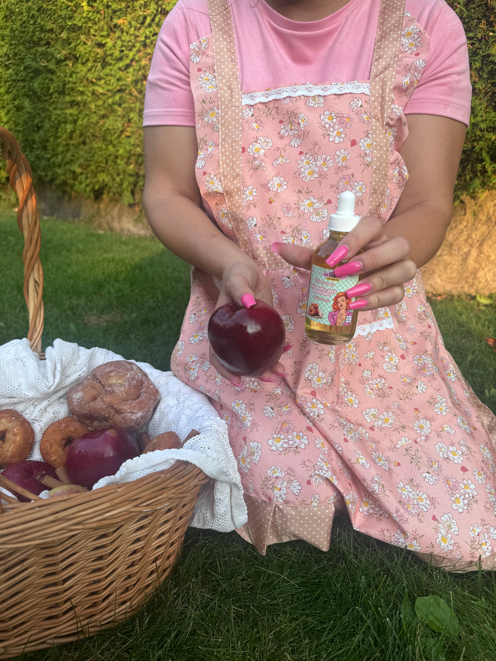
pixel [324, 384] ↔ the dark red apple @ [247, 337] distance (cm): 19
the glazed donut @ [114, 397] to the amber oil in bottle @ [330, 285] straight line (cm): 31
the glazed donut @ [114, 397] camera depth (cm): 102
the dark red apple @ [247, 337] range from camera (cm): 85
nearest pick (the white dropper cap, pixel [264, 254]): white dropper cap
